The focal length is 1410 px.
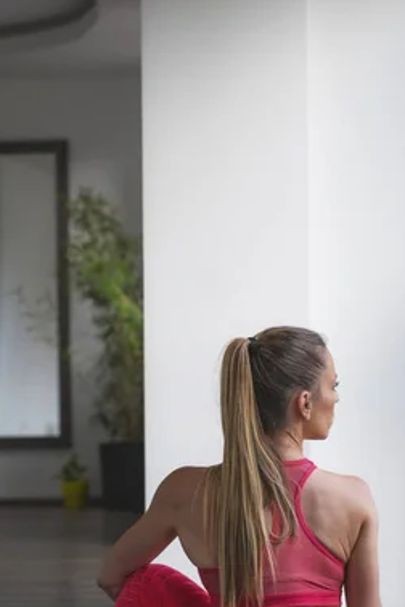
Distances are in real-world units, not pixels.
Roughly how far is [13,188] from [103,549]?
284cm

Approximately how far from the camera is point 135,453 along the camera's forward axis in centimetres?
742

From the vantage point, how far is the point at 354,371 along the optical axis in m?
3.84

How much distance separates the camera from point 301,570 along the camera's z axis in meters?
2.35

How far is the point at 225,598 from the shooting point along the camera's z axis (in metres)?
2.31

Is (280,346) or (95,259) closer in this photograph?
(280,346)

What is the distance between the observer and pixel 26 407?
8.25 metres

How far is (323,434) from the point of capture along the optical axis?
2.39m

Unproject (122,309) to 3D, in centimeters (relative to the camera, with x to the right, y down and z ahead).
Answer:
(-41, 3, 733)

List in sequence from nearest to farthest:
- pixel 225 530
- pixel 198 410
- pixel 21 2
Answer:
pixel 225 530
pixel 198 410
pixel 21 2

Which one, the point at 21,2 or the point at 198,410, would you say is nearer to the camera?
the point at 198,410

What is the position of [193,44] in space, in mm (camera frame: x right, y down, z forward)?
(-24, -697, 3806)

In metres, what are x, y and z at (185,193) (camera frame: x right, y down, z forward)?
(-0.05, -0.30, 3.79)

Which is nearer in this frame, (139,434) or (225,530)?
(225,530)

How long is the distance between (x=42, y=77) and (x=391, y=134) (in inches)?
187

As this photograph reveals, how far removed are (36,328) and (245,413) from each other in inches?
237

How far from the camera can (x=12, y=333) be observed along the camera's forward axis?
8278 mm

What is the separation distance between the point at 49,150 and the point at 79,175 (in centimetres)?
23

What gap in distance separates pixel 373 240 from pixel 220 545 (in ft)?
5.59

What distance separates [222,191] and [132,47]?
3.98 metres

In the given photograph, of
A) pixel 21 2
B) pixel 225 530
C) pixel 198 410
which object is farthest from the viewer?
pixel 21 2

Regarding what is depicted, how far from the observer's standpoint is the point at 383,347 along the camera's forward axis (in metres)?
3.85

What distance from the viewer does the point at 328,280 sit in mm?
3858
